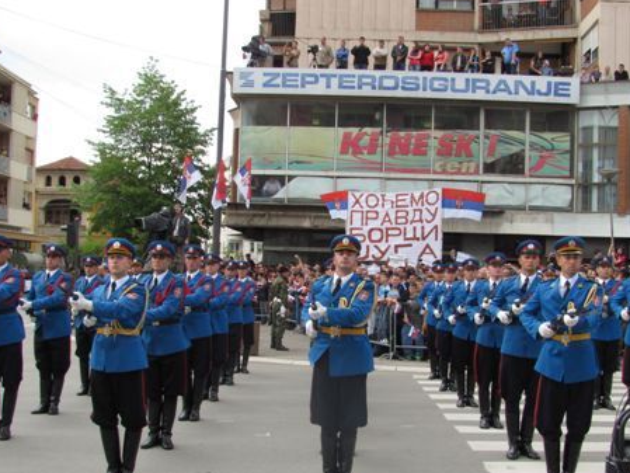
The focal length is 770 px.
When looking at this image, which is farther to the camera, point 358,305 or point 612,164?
point 612,164

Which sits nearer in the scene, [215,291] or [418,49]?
[215,291]

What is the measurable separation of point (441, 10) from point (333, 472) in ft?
92.9

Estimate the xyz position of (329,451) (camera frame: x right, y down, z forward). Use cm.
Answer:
(12, 187, 664)

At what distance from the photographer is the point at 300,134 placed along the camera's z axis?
1121 inches

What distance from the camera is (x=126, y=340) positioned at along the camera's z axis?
269 inches

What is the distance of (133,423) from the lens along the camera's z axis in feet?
22.1

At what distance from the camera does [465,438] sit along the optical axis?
29.4 feet

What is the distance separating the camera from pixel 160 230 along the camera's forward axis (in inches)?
486

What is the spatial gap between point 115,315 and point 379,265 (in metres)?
13.1

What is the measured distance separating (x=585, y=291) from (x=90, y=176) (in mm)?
39512

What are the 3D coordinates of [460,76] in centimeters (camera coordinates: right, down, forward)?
(530, -579, 2794)

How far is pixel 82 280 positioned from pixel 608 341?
821 cm

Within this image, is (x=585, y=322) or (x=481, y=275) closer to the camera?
(x=585, y=322)

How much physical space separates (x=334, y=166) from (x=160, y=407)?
20.5m

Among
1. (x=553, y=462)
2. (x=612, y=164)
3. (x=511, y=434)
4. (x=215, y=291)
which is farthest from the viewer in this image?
(x=612, y=164)

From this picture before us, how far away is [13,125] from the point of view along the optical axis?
5602cm

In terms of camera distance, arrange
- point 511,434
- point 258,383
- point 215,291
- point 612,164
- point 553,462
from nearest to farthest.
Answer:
point 553,462 < point 511,434 < point 215,291 < point 258,383 < point 612,164

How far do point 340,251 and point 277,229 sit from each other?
21.5m

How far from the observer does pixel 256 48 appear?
27.9m

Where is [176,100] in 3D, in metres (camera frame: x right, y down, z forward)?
(-7.79, -7.63, 43.88)

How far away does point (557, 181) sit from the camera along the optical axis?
2789 centimetres

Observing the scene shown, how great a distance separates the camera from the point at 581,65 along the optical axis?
30.9 meters
